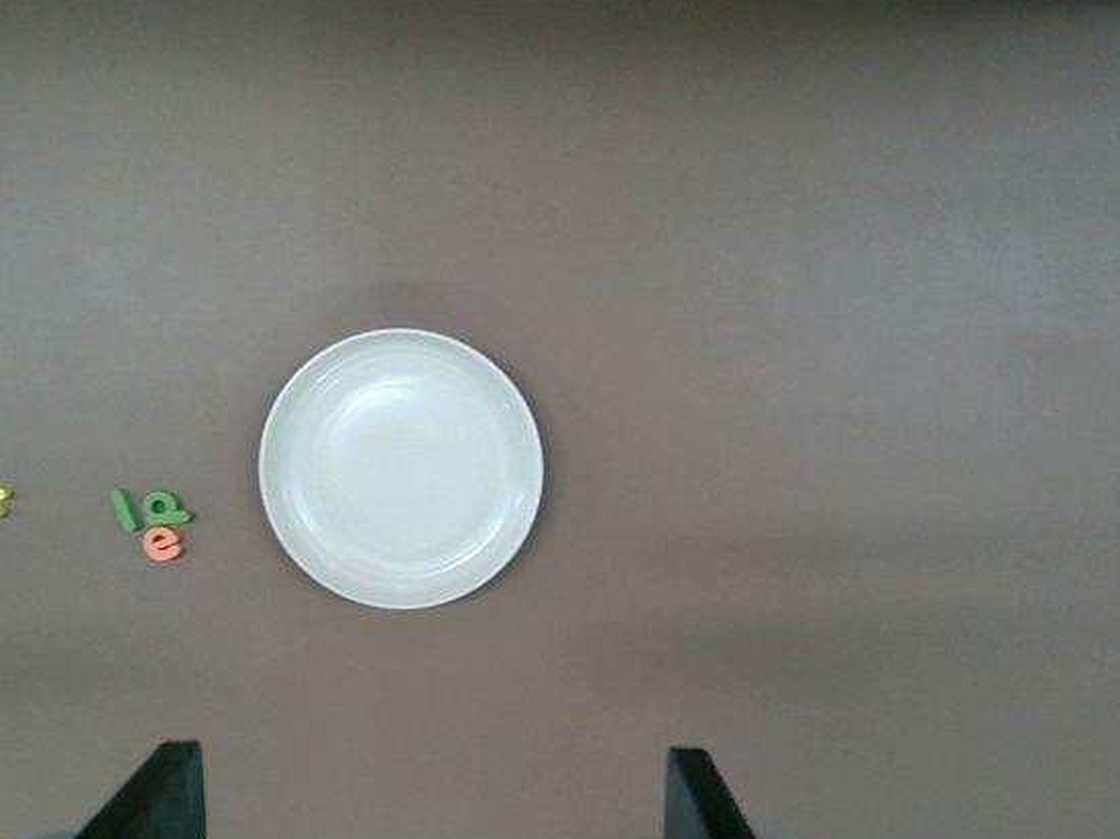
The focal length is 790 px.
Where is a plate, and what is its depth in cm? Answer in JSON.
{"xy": [400, 455], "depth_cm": 57.4}
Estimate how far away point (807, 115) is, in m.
0.55
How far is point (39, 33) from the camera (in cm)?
53.9
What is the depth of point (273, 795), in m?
0.61
